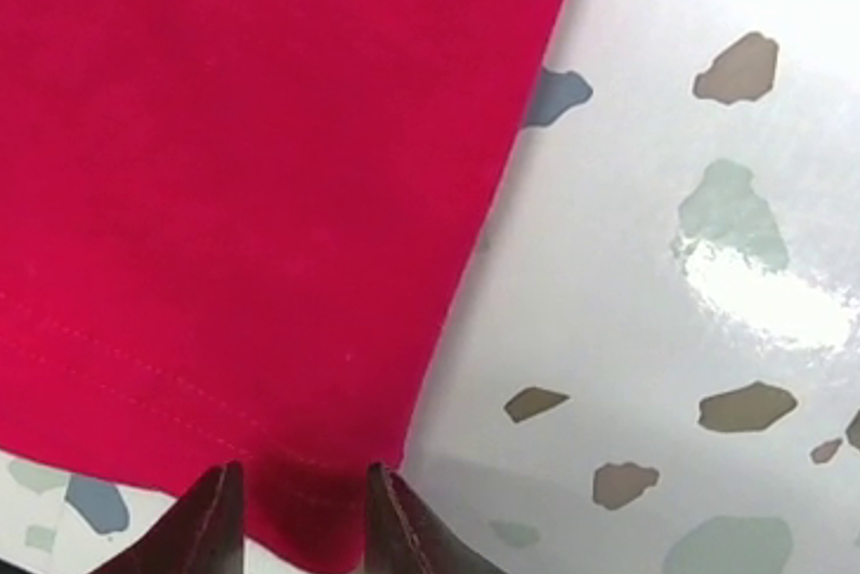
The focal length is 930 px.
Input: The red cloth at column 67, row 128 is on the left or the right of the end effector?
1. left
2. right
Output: 1
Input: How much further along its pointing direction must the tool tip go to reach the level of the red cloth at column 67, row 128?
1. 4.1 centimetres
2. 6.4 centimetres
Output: 1
